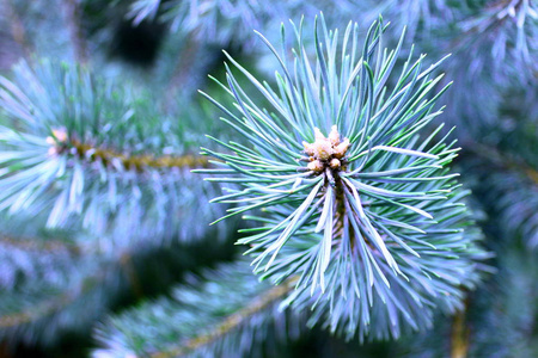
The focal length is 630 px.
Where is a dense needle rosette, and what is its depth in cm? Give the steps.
Location: (350, 184)
Edge pixels: (283, 31), (413, 327)
Apparent span = sqrt((413 - 283)^2 + (327 - 31)^2) = 323 px
Actual span: about 12.5 cm
Distance from the camera = focal length * actual span / apparent span = 630 * 12.5 / 323 = 24.4 cm
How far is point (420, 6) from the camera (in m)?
0.316
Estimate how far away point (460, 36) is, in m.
0.313
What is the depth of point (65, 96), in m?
0.318
